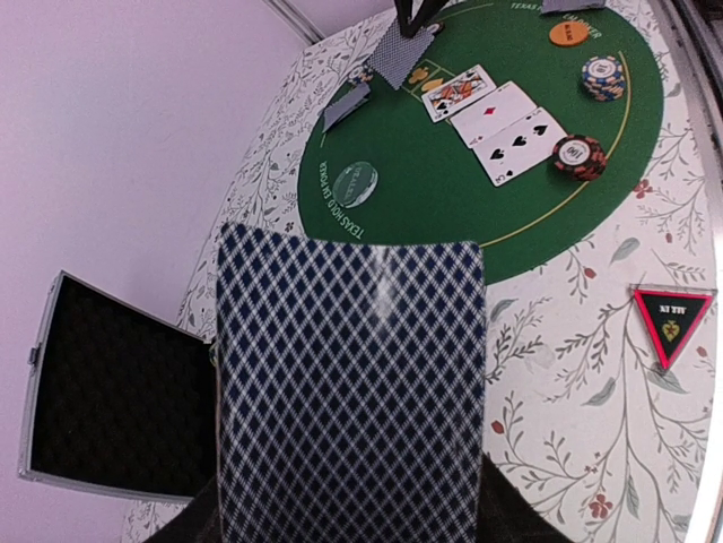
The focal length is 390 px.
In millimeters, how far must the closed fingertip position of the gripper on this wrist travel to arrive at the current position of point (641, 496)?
213

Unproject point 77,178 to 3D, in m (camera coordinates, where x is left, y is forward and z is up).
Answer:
(0.429, 0.470, 0.134)

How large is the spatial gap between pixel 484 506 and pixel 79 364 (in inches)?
14.22

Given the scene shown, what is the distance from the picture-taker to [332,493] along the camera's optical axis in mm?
66

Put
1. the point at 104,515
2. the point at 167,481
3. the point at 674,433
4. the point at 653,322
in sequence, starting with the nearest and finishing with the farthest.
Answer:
the point at 674,433 < the point at 653,322 < the point at 167,481 < the point at 104,515

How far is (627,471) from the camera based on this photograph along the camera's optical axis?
181 mm

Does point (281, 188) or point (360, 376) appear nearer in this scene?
point (360, 376)

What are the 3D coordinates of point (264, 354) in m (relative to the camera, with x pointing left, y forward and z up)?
(0.018, 0.070, -0.017)

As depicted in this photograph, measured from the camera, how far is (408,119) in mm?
447

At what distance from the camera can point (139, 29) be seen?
20.30 inches

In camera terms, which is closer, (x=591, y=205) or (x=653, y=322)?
(x=653, y=322)

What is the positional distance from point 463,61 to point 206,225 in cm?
50.1

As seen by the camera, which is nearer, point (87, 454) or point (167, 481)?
point (87, 454)

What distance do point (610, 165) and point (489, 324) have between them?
170 millimetres

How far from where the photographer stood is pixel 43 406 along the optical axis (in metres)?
0.23

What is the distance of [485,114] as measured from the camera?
1.221ft

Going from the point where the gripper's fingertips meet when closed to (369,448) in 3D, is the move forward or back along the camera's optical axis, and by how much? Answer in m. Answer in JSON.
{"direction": "back", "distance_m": 0.025}

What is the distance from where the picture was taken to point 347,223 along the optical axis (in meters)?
0.43

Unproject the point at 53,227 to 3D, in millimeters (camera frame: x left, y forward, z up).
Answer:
(451, 446, 57)

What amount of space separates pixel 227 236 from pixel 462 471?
0.07 meters

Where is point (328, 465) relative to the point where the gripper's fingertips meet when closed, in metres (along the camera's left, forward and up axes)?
(0.006, -0.026, 0.014)

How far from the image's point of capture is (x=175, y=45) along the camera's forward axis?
57.4 centimetres

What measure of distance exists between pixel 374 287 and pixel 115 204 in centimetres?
60.0

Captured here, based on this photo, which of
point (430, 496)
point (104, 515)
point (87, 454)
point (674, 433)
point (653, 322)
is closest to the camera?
point (430, 496)

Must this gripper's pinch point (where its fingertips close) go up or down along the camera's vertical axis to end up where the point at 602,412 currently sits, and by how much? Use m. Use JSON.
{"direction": "down", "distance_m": 0.045}

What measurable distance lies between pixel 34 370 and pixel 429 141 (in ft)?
1.48

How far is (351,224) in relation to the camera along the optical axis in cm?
43.0
